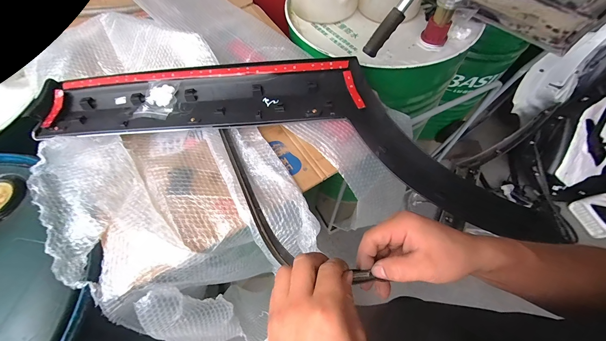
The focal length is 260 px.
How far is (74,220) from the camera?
44.5 cm

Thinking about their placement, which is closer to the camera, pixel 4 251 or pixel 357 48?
pixel 4 251

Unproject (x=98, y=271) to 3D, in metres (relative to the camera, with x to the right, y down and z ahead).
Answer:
(-0.347, 0.171, 0.433)

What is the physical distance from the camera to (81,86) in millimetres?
590

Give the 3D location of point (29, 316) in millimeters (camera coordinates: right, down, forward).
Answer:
(-432, 230, 404)

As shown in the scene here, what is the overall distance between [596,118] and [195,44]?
1998 millimetres

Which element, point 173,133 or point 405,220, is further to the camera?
point 173,133

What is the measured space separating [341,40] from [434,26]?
0.760 feet

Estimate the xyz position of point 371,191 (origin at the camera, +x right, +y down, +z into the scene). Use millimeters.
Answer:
(151, 46, 561)

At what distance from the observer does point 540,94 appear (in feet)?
4.30

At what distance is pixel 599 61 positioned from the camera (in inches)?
45.12

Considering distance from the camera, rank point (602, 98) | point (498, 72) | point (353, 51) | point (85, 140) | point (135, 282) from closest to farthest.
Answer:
point (135, 282), point (85, 140), point (353, 51), point (498, 72), point (602, 98)

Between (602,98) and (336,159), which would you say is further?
(602,98)

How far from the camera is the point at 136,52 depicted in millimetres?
647

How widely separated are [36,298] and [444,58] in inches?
37.98

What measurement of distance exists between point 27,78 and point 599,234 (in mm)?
2488

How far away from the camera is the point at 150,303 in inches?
17.14

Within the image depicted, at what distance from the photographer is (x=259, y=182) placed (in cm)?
52.0

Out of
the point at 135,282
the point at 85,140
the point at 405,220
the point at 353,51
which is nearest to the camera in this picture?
the point at 405,220

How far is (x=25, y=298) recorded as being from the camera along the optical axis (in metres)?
0.41

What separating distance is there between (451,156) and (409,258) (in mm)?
1575

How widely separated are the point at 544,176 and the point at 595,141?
1.155 feet

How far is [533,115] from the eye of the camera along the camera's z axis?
1.44m
